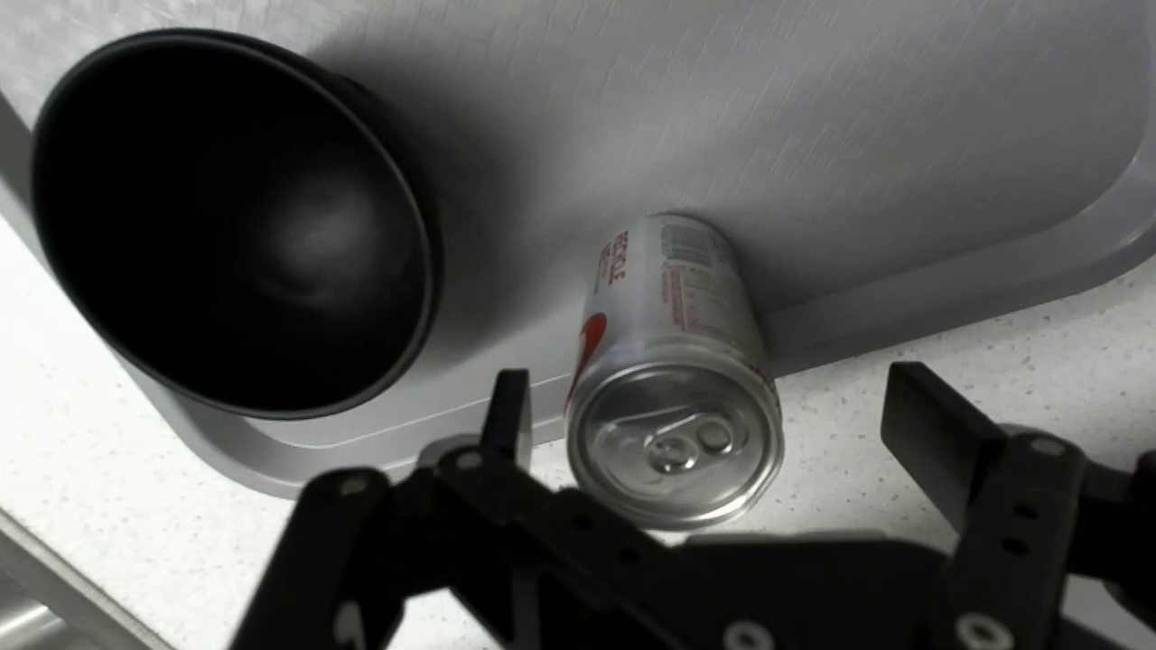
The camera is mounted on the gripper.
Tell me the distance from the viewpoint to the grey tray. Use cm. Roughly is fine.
23

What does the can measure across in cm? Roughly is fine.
5

